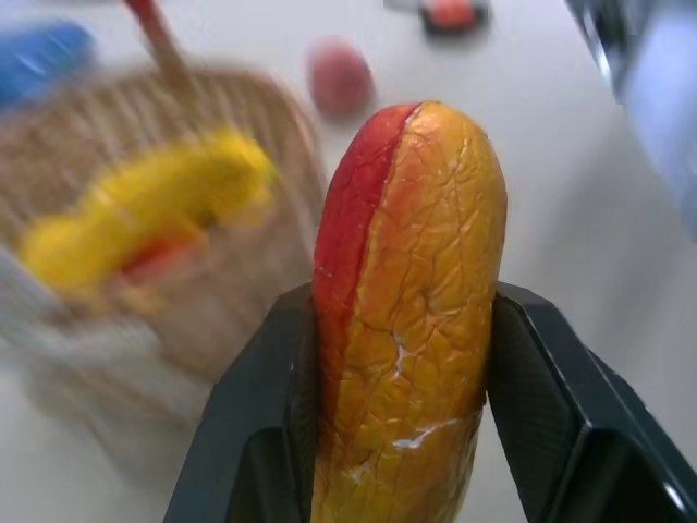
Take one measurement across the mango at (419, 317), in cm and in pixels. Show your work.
Physical size ~ 3.2 cm
Edges: (315, 304), (490, 326)
Size in pixels = sqrt((490 - 315)**2 + (326 - 304)**2) = 176 px
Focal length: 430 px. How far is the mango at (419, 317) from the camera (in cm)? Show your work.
Depth = focal length * physical size / size in pixels = 430 * 3.2 / 176 = 7.8 cm
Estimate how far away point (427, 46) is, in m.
0.475
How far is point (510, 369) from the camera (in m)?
0.074
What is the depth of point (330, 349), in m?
0.075
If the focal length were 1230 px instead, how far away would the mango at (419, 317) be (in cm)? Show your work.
Depth = focal length * physical size / size in pixels = 1230 * 3.2 / 176 = 22.4 cm
